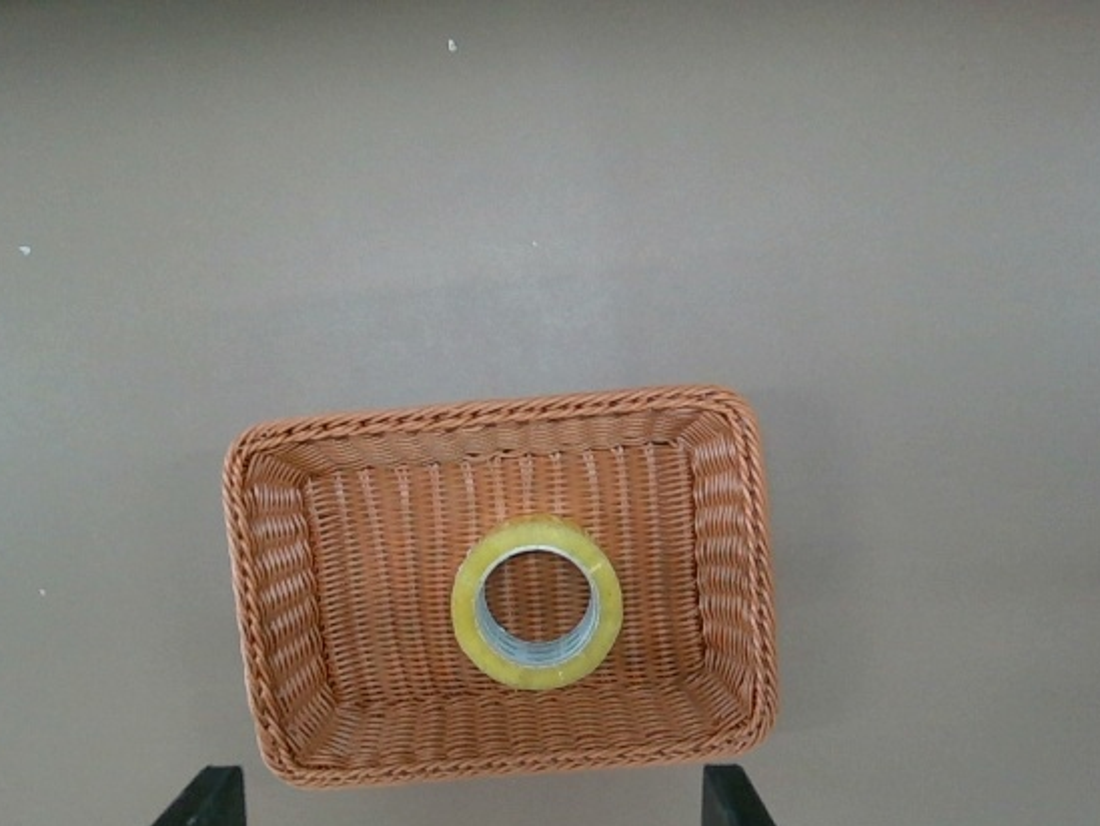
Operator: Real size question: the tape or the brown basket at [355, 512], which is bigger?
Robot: brown basket
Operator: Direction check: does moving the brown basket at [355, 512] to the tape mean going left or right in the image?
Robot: right
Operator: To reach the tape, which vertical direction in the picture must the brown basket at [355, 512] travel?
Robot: down
